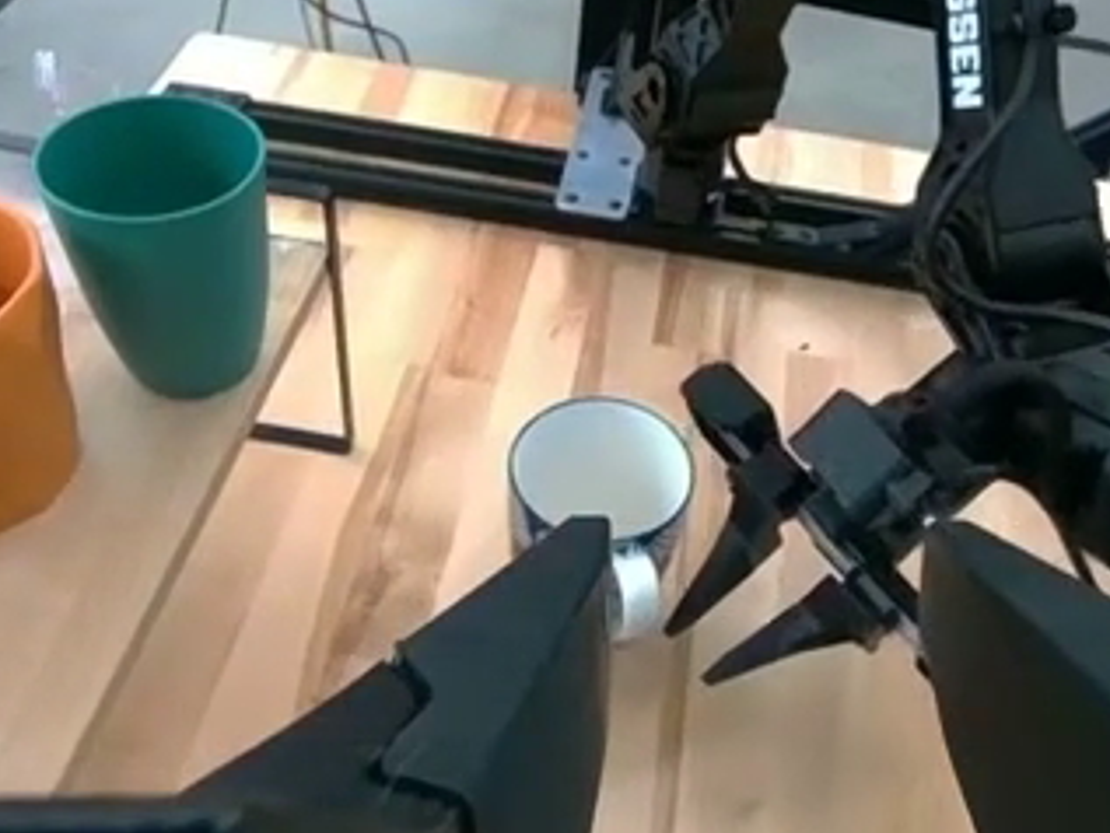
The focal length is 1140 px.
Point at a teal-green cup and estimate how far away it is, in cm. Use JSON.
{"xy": [148, 162], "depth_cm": 44.8}
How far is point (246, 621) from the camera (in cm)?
55.5
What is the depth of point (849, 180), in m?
0.881
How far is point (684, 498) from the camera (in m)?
0.515
